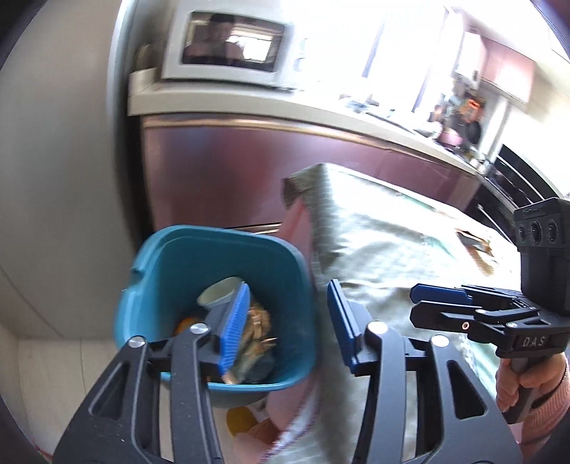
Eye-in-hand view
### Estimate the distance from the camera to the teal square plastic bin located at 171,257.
approx. 251 mm

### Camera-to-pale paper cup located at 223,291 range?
approx. 301 mm

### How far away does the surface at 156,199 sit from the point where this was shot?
approx. 445 mm

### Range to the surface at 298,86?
approx. 597 mm

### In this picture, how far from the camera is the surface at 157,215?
approx. 475 mm

